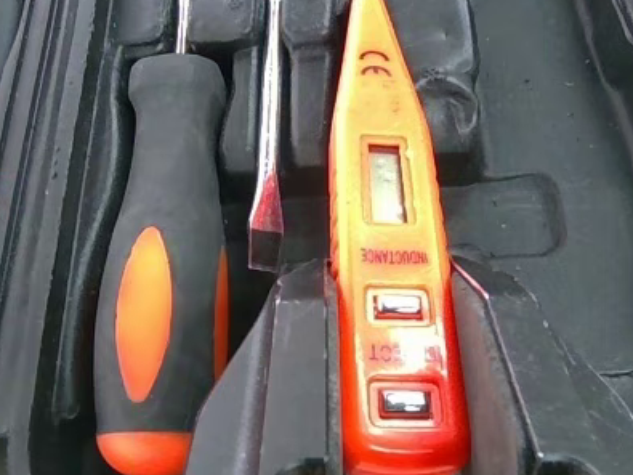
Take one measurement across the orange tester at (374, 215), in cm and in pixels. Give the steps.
Real span ≈ 1.7 cm
Endpoints: (330, 218), (441, 211)
Span in the image = √((441 − 330)² + (218 − 211)²) = 111 px
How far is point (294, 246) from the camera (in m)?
0.13
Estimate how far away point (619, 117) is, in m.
0.14
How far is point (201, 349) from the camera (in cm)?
11.6
